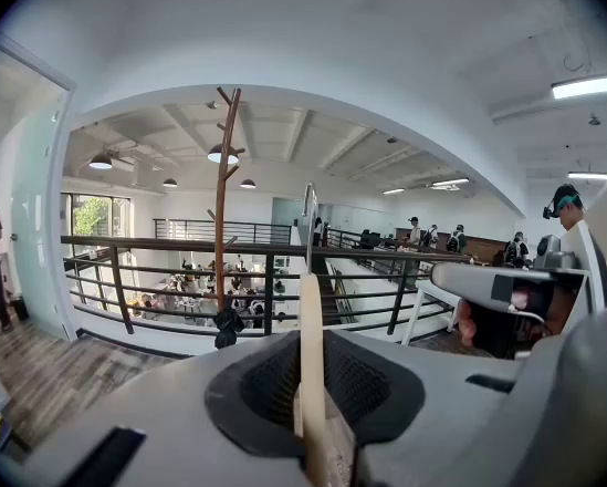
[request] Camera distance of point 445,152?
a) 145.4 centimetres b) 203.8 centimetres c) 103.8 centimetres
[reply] a
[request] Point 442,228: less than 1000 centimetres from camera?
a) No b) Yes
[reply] b
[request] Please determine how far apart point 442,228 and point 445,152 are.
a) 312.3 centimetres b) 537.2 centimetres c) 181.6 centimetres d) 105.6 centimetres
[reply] b
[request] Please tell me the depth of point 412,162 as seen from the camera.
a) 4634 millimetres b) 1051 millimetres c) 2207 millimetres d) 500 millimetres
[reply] a
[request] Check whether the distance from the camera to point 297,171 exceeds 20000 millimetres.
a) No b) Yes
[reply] a
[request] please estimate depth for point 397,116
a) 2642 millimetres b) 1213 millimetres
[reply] b
